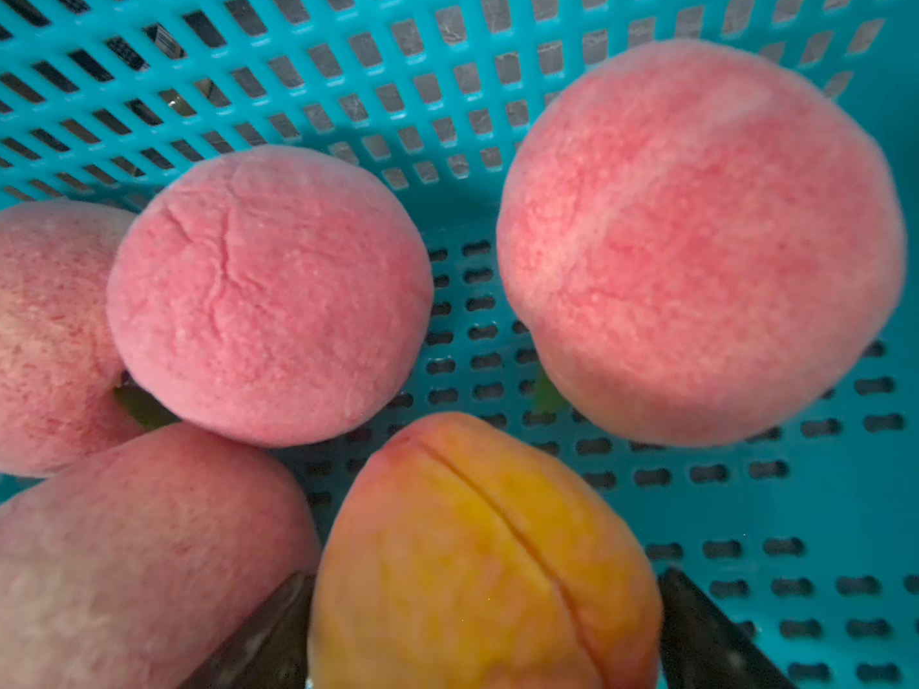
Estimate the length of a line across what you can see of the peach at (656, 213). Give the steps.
True size ≈ 6.8 cm
Endpoints: (543, 115), (843, 374)
Size in the image = sqrt((843 - 543)^2 + (374 - 115)^2) = 396 px
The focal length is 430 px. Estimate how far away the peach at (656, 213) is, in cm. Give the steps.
Depth = focal length * true size / size in the image = 430 * 6.8 / 396 = 7.4 cm
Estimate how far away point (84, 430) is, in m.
0.11
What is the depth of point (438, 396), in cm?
14.4
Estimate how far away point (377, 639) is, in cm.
7.1
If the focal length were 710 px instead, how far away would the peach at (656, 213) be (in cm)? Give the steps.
Depth = focal length * true size / size in the image = 710 * 6.8 / 396 = 12.2 cm
